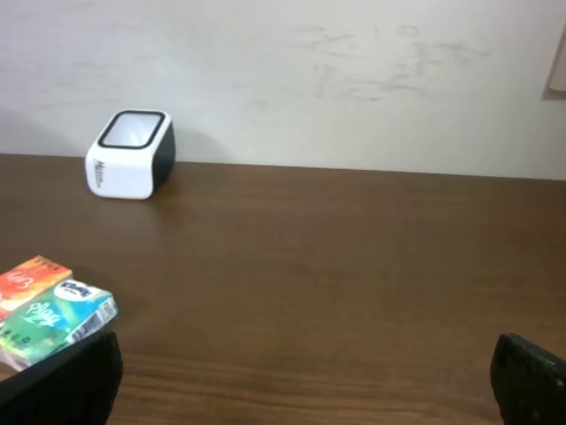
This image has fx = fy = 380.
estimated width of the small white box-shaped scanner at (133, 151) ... 11.7cm.
